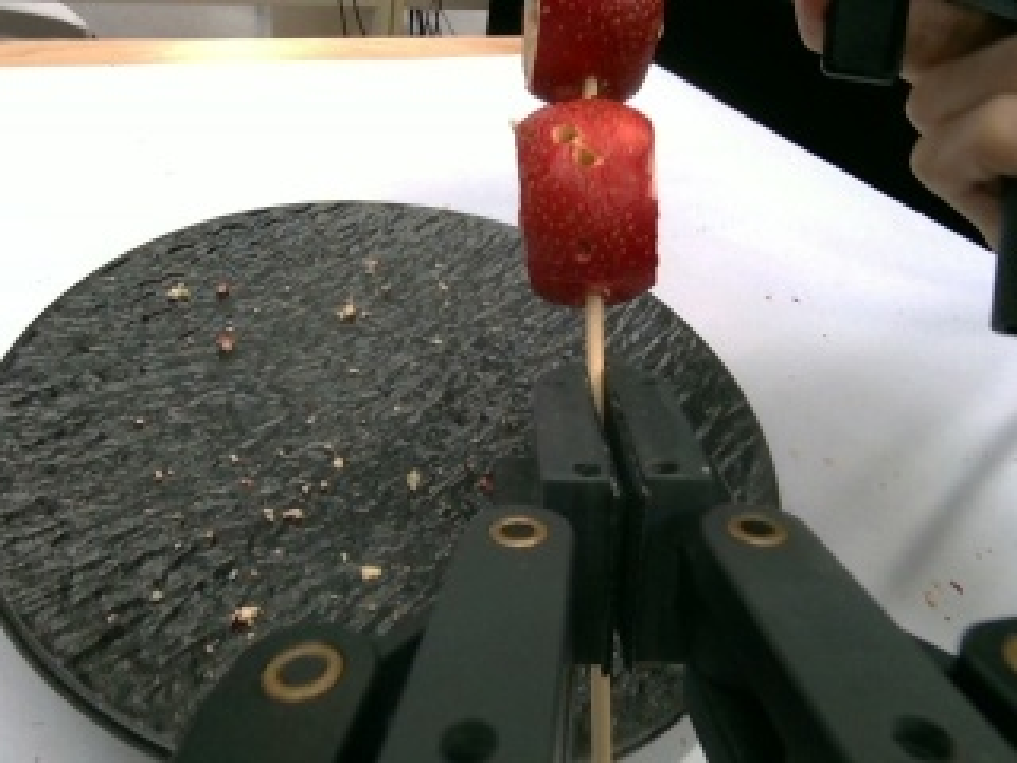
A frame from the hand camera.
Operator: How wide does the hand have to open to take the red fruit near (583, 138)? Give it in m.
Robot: 0.018
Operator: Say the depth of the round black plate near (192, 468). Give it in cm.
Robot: 17.2
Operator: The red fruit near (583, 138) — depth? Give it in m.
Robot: 0.092
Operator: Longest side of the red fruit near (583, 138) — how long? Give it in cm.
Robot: 2.6
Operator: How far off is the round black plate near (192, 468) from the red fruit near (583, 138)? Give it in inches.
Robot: 5.2
